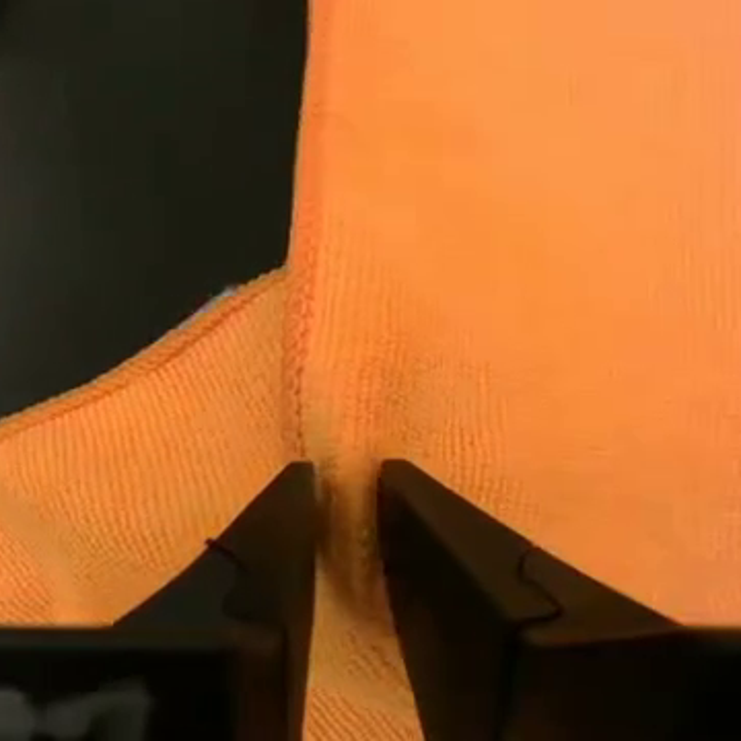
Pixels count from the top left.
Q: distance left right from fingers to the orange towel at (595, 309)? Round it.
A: right: 5 cm
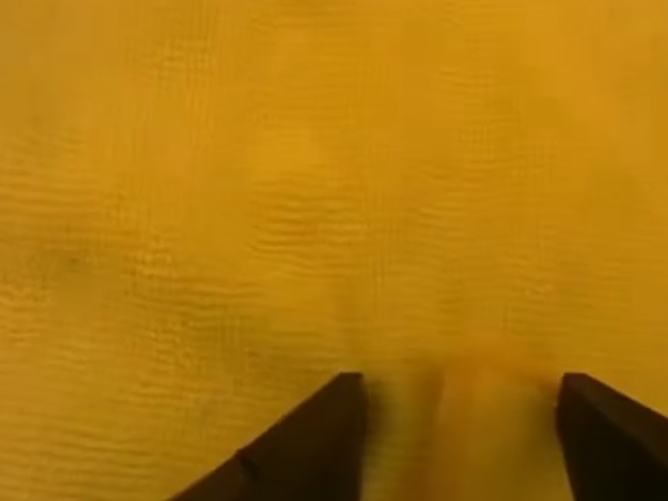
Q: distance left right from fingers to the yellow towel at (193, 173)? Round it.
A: left: 5 cm
